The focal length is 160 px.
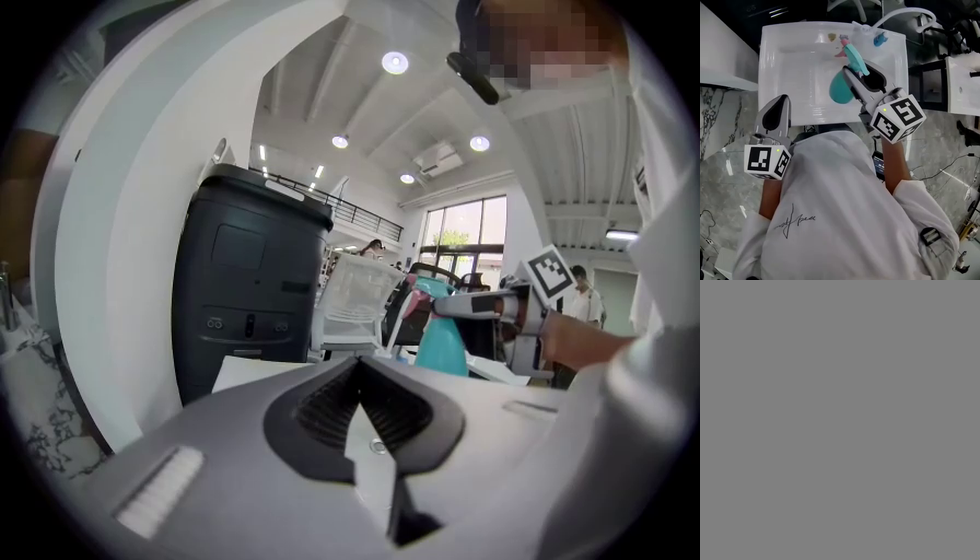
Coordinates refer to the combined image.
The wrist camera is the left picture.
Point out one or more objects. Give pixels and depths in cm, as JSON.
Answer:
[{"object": "black bin", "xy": [252, 294], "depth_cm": 49.0}, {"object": "spray bottle", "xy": [444, 341], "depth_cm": 19.3}]

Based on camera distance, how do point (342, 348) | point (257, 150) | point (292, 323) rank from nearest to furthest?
point (292, 323) → point (342, 348) → point (257, 150)

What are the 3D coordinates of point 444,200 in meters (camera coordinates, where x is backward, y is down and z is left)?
(-5.083, -2.745, -3.208)

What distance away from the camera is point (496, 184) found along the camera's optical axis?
3.466 meters

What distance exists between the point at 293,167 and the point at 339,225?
267.5 cm

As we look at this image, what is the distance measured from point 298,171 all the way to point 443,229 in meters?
5.606

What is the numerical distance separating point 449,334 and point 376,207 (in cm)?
693.6

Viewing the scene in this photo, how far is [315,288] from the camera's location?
681 millimetres

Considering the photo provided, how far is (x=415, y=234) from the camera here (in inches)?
247.10

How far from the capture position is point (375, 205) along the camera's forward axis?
6.376 meters

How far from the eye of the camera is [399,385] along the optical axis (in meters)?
0.071

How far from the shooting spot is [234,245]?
17.09 inches

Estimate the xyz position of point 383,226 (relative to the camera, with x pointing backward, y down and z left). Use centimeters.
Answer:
(-668.9, -215.9, -124.5)

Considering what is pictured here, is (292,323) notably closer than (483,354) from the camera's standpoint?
No

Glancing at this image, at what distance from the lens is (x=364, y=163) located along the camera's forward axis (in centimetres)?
558.4

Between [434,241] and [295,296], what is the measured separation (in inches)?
248.56

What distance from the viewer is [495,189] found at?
3518 mm

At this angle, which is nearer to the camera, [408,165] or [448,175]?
[448,175]
